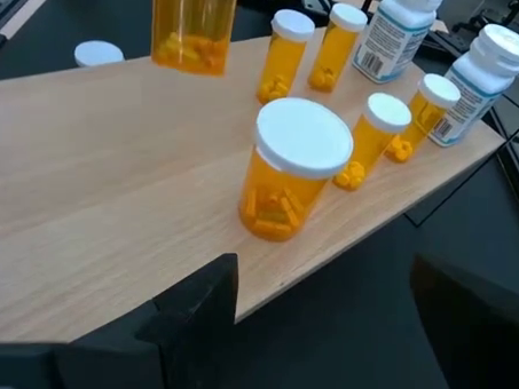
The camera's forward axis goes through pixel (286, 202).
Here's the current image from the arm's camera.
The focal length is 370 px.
<question>State the position of the orange pill bottle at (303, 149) relative to the fingertips of the gripper as x, y, z values in mm, with the camera axes being x right, y down, z forward.</question>
<answer>(-4, -41, 47)</answer>
